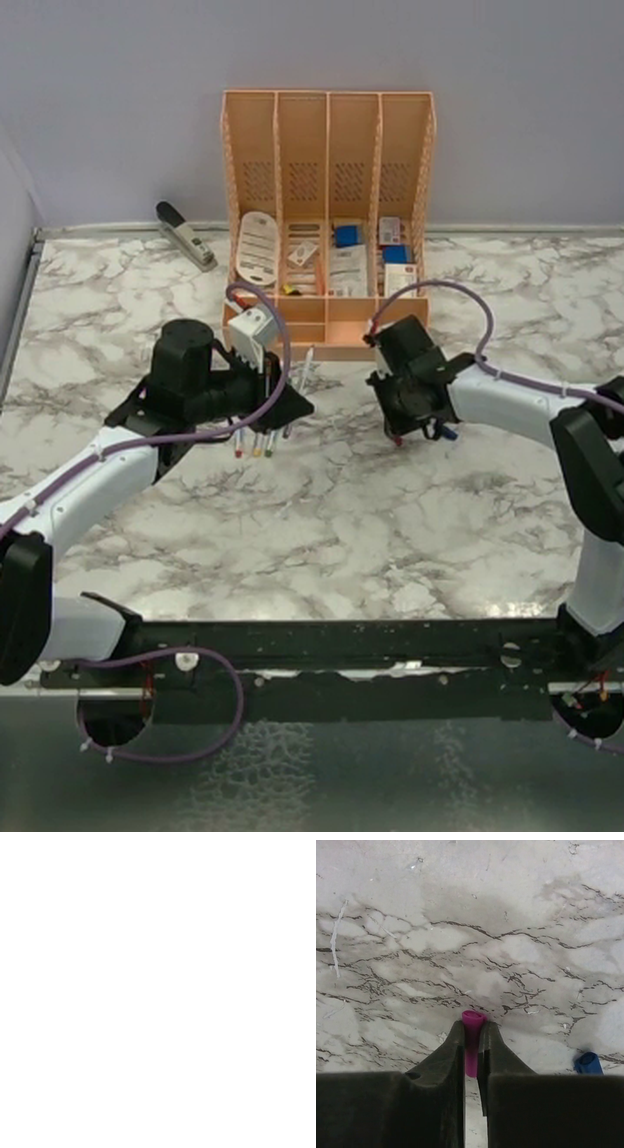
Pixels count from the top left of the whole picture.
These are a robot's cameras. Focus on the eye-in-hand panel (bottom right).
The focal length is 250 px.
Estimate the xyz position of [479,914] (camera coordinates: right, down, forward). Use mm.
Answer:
(5, -41, 129)

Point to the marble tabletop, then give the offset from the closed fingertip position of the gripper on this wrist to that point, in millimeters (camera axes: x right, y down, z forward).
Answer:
[538, 936], offset (32, -49, -19)

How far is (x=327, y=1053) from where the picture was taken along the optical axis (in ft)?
0.554

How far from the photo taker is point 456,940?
135mm

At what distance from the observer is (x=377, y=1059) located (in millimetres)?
167

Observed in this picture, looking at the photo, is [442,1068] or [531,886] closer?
[442,1068]

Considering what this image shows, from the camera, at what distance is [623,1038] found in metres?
0.146

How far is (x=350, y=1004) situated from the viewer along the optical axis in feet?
0.507

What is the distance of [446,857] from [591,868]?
0.070 m

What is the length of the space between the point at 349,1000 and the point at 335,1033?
2.6 cm

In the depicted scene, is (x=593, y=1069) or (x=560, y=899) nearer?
(x=560, y=899)

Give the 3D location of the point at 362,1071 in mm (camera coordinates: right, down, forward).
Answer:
(-73, 53, 176)

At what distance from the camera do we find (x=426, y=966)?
142 mm

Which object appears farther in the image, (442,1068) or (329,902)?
(329,902)

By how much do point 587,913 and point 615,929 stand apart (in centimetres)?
1.8

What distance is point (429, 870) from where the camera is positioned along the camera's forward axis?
0.124m

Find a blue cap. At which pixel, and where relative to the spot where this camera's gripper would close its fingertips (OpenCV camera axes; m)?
[588,1062], offset (0.066, 0.021, -0.005)

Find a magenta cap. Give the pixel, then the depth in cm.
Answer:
(472, 1020), 14.0 cm

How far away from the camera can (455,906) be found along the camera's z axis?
0.129 metres
